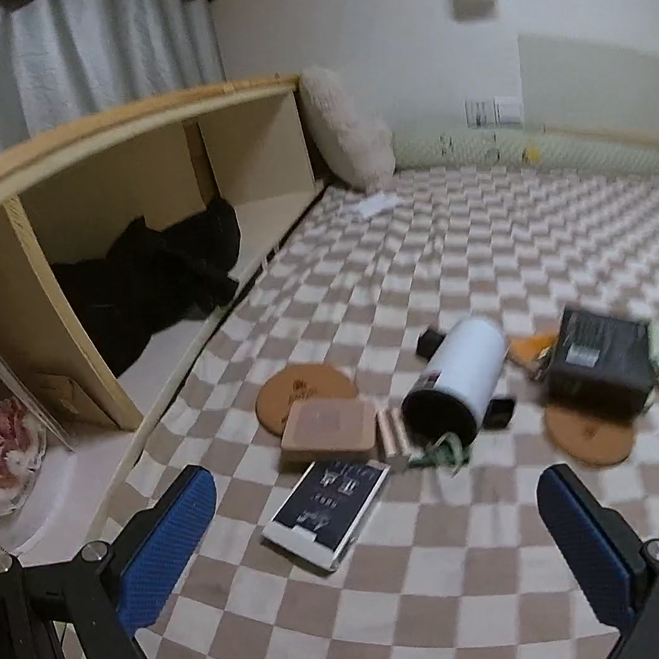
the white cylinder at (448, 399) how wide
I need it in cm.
I'd say 6.1 cm.
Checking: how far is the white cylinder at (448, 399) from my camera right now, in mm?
It's about 300 mm away.
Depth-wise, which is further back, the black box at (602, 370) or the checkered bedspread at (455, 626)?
The black box is deeper.
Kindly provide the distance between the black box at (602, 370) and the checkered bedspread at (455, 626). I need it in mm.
roughly 243 mm
